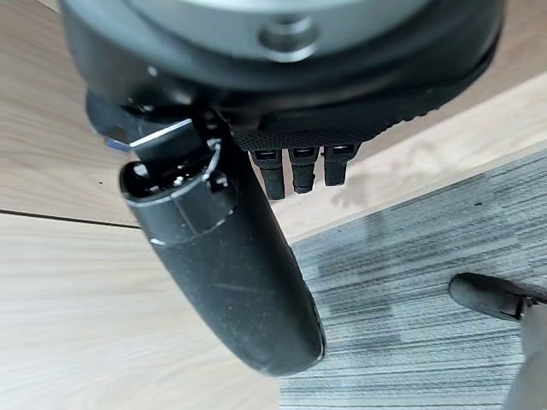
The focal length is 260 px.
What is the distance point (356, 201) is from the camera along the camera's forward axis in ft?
1.87

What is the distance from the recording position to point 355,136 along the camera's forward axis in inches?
2.84

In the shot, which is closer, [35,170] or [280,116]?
[280,116]

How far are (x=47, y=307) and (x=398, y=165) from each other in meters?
0.59

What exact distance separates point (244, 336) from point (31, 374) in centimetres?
34.9

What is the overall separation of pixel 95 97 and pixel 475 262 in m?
0.64

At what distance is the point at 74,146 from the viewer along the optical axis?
35.0cm

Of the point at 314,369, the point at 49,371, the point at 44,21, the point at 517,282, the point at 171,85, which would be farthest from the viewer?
the point at 314,369

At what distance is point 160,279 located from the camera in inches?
15.41

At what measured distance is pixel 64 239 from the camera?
30.8 cm

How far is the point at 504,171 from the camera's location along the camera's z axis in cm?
48.8

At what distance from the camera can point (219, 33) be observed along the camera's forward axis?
0.126 ft

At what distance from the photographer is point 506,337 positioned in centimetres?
46.3

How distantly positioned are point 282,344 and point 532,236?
1.974 ft

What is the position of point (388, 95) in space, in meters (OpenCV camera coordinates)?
(0.023, -0.023, 0.050)

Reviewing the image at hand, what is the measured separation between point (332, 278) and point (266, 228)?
64.6cm

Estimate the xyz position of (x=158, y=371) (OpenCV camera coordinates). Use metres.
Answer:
(-0.165, 0.231, 0.378)

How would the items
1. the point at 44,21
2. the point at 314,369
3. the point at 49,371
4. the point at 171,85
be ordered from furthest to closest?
the point at 314,369 > the point at 44,21 > the point at 49,371 > the point at 171,85

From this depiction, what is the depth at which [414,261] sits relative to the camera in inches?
22.21

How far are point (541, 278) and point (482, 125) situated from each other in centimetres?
28.7

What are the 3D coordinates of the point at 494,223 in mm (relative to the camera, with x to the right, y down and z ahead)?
(423, 19, 493)

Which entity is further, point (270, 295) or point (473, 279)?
point (473, 279)

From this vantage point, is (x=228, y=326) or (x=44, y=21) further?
(x=44, y=21)
